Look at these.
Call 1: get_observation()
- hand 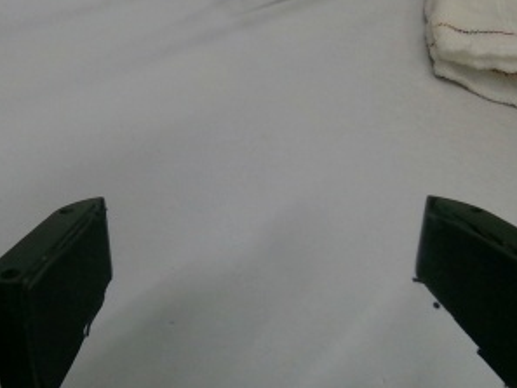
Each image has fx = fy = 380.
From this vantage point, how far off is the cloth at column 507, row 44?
24.1 cm

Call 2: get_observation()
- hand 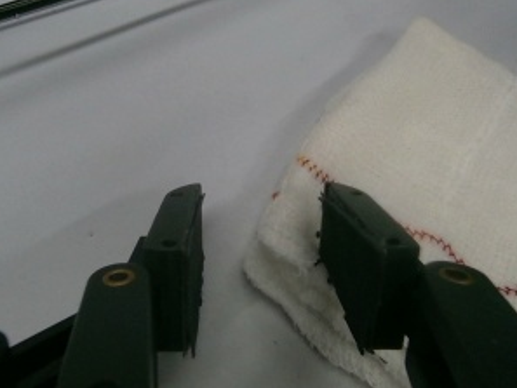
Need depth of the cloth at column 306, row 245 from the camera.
9.7 cm

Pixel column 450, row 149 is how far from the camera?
13.4 cm

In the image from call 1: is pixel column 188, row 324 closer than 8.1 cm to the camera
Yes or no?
No

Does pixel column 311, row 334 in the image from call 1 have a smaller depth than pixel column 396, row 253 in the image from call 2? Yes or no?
No

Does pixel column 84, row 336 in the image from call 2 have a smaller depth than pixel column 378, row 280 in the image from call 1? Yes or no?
Yes

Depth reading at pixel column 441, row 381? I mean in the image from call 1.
13.1 cm

